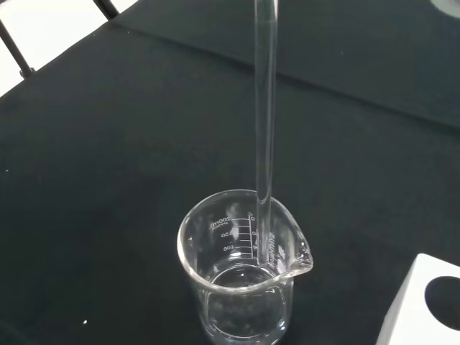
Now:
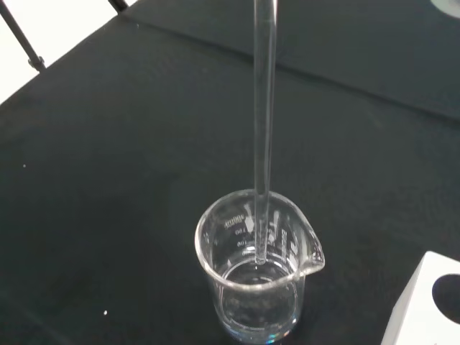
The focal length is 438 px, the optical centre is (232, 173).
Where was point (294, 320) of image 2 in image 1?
[282, 328]
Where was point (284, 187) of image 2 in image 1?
[273, 193]
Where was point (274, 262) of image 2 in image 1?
[262, 268]
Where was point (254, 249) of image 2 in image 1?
[242, 255]
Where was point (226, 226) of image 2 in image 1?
[212, 228]
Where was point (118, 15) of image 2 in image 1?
[108, 22]
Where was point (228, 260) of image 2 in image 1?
[215, 266]
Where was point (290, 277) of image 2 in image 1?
[276, 279]
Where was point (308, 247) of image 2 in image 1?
[296, 249]
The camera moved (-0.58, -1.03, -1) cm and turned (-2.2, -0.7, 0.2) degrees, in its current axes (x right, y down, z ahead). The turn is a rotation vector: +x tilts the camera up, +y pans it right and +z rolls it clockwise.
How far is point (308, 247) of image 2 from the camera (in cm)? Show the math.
Same point in image 1: (296, 249)
Lens distortion: small
With the camera's turn undone = (296, 249) rotated by (2.2, 0.7, -0.2) degrees = (301, 232)
Disparity in y = 232 - 247 = -15 px
Pixels from centre = 232 - 173 = 59 px
Depth = (focal length * move down - pixels from centre * move ahead) / disparity = (438 * (-1.03) - 59 * (-1)) / (-15) = (-451.14 - (-59)) / (-15) = -392.14 / (-15) = 26.1 cm
